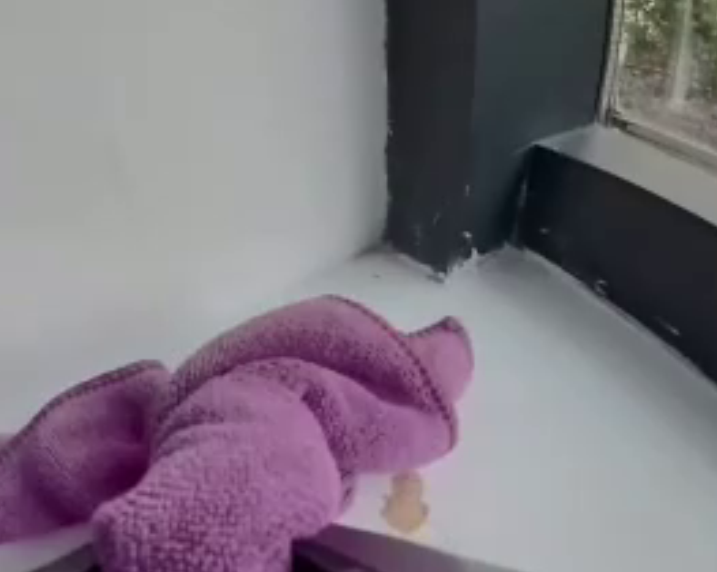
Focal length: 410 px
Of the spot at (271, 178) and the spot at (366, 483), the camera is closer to the spot at (366, 483).
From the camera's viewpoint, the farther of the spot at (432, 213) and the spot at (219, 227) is the spot at (432, 213).
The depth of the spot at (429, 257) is 19 centimetres.
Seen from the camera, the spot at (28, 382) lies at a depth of 12 centimetres.
